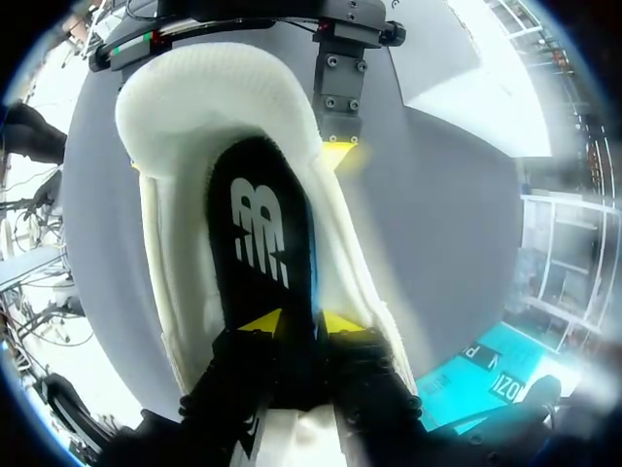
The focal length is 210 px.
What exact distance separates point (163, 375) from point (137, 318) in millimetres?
75

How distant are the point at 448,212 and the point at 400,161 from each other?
0.270 feet

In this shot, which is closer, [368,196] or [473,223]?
[368,196]

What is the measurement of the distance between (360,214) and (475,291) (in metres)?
0.239

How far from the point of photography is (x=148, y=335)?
0.136m

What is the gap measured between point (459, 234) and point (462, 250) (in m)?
0.022

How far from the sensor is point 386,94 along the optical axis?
0.484 feet

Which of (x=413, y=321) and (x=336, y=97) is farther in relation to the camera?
(x=413, y=321)

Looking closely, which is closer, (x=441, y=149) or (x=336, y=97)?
(x=336, y=97)

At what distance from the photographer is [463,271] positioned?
200mm

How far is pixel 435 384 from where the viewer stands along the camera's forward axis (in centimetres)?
19.4

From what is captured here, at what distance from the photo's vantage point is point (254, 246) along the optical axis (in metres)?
0.113

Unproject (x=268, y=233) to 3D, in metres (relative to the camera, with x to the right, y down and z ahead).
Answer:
(-0.019, 0.000, 0.109)

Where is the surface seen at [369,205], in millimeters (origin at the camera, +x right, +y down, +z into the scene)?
(52, -23, 159)

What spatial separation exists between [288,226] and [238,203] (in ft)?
0.102

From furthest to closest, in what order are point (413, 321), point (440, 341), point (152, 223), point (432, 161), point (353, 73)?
point (440, 341) > point (413, 321) > point (432, 161) > point (152, 223) > point (353, 73)

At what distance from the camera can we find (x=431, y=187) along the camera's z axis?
170mm

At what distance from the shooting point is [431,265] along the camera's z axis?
0.184m

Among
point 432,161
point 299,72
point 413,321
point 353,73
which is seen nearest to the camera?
point 353,73

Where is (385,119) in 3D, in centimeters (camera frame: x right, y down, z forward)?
(7.1, -10.2, 15.1)

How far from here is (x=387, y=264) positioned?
171 mm

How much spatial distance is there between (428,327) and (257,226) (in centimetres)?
23.1

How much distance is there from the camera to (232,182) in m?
0.107
